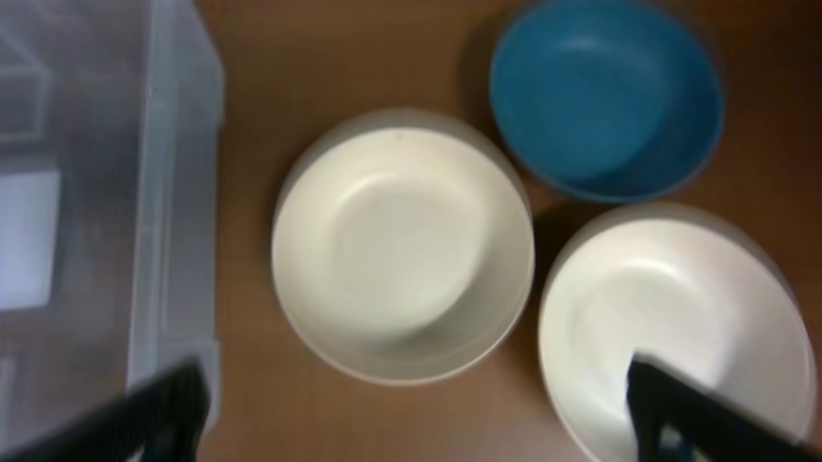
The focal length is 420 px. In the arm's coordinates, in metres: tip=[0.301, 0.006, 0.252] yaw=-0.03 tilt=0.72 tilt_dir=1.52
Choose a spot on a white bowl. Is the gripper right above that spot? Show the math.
White bowl: pixel (403, 238)
Spot straight below the gripper: (403, 361)
Offset right in the image: about 0.000 m
Offset up in the image: about 0.106 m
Image right, in the arm's axes = (cos(yaw), sin(yaw)) = (cos(-0.03), sin(-0.03)) = (1.000, -0.030)
Image up, in the arm's axes = (-sin(yaw), cos(yaw)) = (0.030, 1.000)
Move = offset right * image right + offset up * image up = 0.000 * (1.000, -0.030) + 0.106 * (0.030, 1.000) = (0.003, 0.106) m
Goal = tip + move = (0.301, 0.006) + (0.003, 0.106) = (0.304, 0.112) m
Distance to move = sqrt(0.003^2 + 0.106^2) = 0.106 m
Lined up (within 0.02 m)? 0.106 >= 0.02, so no
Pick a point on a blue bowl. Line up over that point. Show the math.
Blue bowl: pixel (609, 100)
Spot straight below the gripper: (403, 361)
Offset right in the image: about 0.205 m
Offset up in the image: about 0.250 m
Image right, in the arm's axes = (cos(yaw), sin(yaw)) = (cos(-0.03), sin(-0.03)) = (1.000, -0.030)
Image up, in the arm's axes = (-sin(yaw), cos(yaw)) = (0.030, 1.000)
Move = offset right * image right + offset up * image up = 0.205 * (1.000, -0.030) + 0.250 * (0.030, 1.000) = (0.212, 0.244) m
Goal = tip + move = (0.301, 0.006) + (0.212, 0.244) = (0.513, 0.250) m
Distance to move = sqrt(0.212^2 + 0.244^2) = 0.323 m
Lined up already (within 0.02 m)? 0.323 >= 0.02, so no
